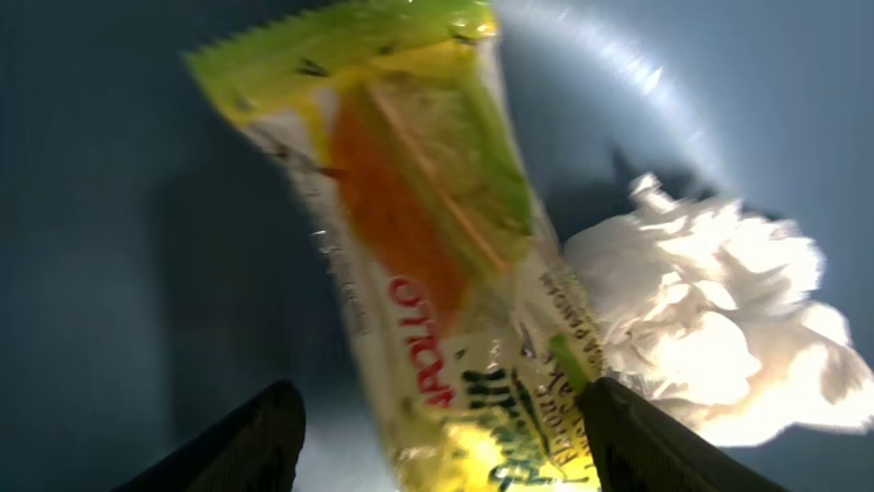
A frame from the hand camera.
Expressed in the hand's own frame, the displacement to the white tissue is 62 mm to the right, 21 mm up and 20 mm forward.
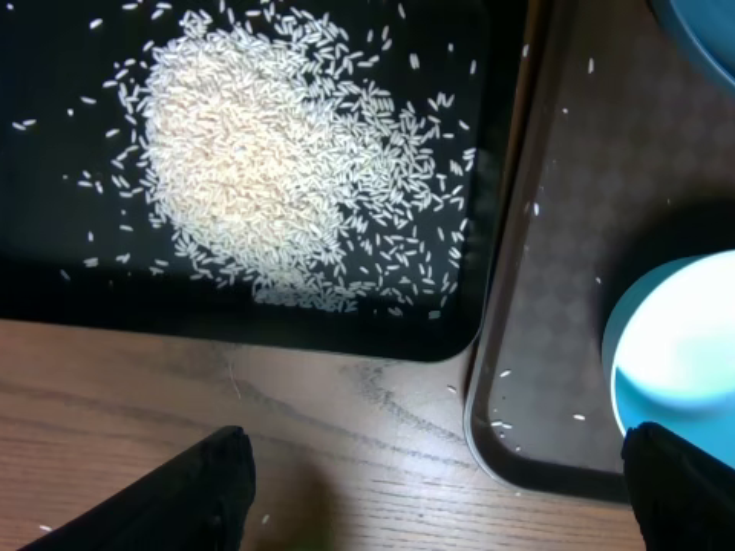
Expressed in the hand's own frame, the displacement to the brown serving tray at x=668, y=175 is 122 mm to the right, 6 mm up and 186 mm forward.
